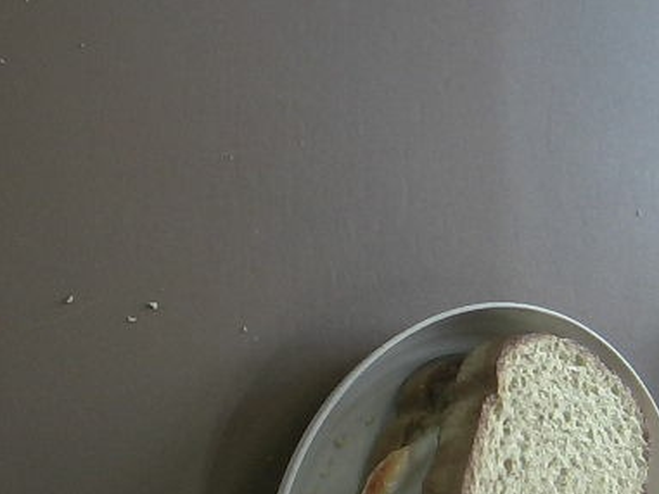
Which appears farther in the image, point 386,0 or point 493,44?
point 493,44

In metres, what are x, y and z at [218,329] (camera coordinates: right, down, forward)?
(-0.039, 0.029, 0.281)

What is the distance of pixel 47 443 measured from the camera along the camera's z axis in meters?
0.249

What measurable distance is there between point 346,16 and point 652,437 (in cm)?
21.8

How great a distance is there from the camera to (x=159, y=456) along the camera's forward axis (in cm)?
26.7

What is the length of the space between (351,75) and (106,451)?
0.551 ft

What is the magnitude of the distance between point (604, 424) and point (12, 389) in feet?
0.707

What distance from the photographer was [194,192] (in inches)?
11.08

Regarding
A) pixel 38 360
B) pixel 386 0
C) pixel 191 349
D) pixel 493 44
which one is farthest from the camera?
pixel 493 44

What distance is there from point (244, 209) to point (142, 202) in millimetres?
38

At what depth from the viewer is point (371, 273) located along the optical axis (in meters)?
0.314

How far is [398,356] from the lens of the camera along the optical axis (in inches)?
11.86

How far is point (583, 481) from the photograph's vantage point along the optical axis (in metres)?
0.297

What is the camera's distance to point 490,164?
348mm

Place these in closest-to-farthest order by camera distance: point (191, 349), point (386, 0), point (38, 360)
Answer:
point (38, 360)
point (191, 349)
point (386, 0)

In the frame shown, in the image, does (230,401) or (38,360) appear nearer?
(38,360)

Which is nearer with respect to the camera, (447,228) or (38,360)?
(38,360)

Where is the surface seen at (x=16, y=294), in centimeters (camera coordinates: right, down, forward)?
(-9.9, 1.5, 24.9)

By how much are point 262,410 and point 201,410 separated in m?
0.023

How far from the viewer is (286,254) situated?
11.69 inches

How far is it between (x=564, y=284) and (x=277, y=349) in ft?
0.473

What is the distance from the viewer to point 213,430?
0.908ft

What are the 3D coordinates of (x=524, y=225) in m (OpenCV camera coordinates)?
(0.084, -0.009, 0.355)
